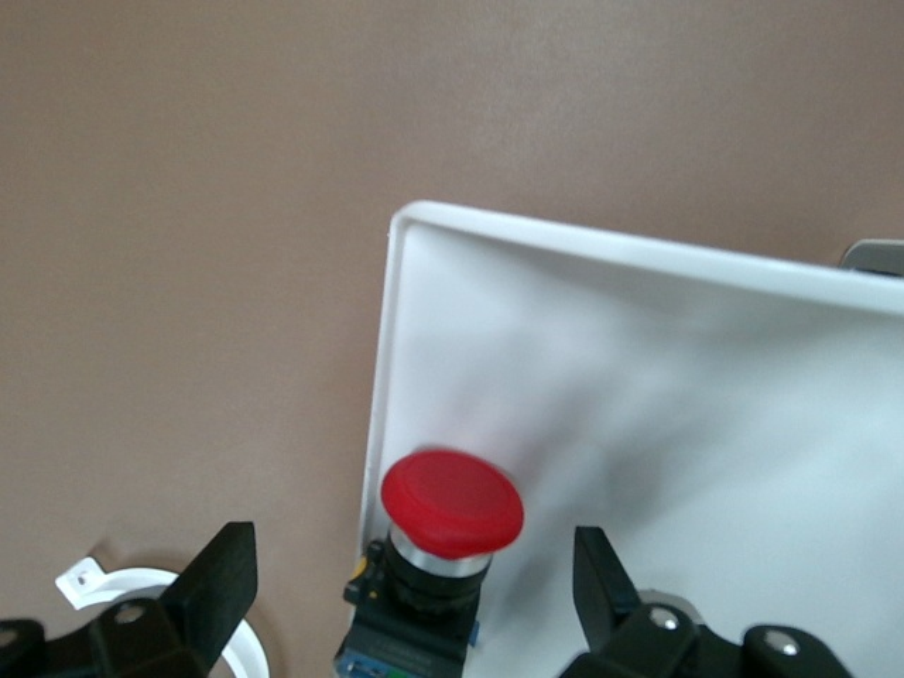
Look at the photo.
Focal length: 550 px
To point the jaws dead-on at the red-capped button at (449, 500), how much should they move horizontally and vertically in the gripper's frame (millimeters)?
=> Right: 9 millimetres and up: 16 millimetres.
